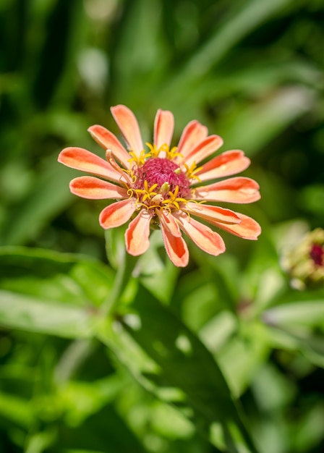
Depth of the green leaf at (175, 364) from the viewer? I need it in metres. about 0.236 m
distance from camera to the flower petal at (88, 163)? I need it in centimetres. about 21.3 cm
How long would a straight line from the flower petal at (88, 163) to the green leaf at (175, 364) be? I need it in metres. about 0.068 m
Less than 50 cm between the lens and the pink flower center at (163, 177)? yes
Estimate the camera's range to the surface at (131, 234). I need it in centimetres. about 20.4 cm
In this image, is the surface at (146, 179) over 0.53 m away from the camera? no
